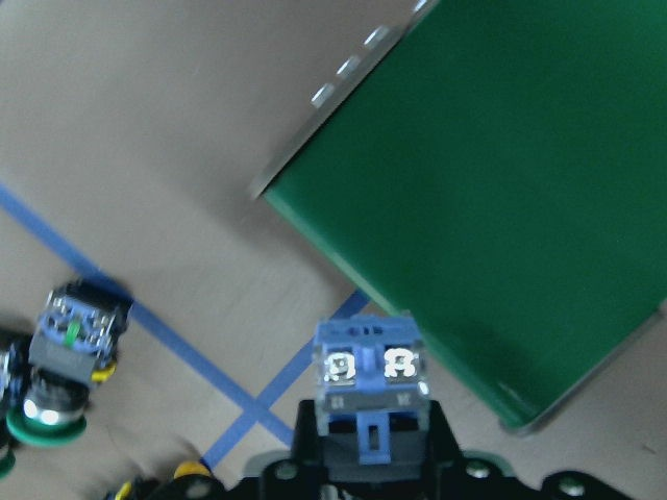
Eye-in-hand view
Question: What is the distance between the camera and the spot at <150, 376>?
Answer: 0.274 m.

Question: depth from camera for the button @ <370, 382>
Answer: 0.126 m.

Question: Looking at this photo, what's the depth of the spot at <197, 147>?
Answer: 0.251 m.

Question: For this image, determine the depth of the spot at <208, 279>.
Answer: 0.264 m.

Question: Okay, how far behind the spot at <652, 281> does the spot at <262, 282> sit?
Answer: 0.071 m.

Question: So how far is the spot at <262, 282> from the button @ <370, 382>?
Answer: 0.149 m.

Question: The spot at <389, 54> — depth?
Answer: 0.177 m.

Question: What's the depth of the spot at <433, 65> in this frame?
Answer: 0.178 m.

